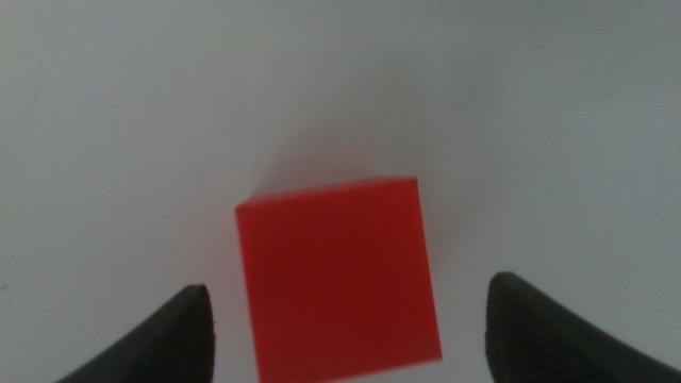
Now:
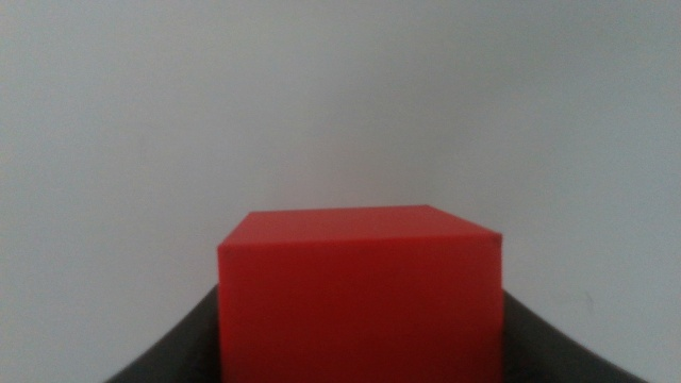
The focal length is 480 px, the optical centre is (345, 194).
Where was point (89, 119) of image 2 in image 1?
[148, 161]
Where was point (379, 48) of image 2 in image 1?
[425, 109]
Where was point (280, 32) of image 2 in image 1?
[334, 89]
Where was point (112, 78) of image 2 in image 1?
[173, 123]
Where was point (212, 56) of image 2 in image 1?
[269, 108]
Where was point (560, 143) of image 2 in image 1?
[588, 207]
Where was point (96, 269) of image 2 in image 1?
[142, 306]
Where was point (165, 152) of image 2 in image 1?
[218, 196]
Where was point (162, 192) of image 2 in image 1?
[212, 234]
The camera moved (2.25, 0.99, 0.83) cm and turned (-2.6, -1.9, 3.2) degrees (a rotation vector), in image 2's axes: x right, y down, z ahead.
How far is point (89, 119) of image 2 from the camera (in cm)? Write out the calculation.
Same point in image 1: (148, 161)
Lens distortion: small
With the camera's turn undone = (148, 161) rotated by (2.6, 1.9, -3.2) degrees = (164, 150)
Shift in x = 164 − 89 = 75 px
Pixels from centre = 164 − 345 = -181 px
Depth = (focal length × move right − pixels from centre × move ahead) / shift = (480 × 2.25 − (-181) × 0.83) / 75 = (1080 − (-150.23)) / 75 = 1230.23 / 75 = 16.4 cm
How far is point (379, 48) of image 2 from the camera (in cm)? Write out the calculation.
Same point in image 1: (425, 109)
Lens distortion: small
With the camera's turn undone = (425, 109) rotated by (2.6, 1.9, -3.2) degrees = (437, 81)
Shift in x = 437 − 379 = 58 px
Pixels from centre = 437 − 345 = 92 px
Depth = (focal length × move right − pixels from centre × move ahead) / shift = (480 × 2.25 − 92 × 0.83) / 58 = (1080 − 76.36) / 58 = 1003.64 / 58 = 17.3 cm
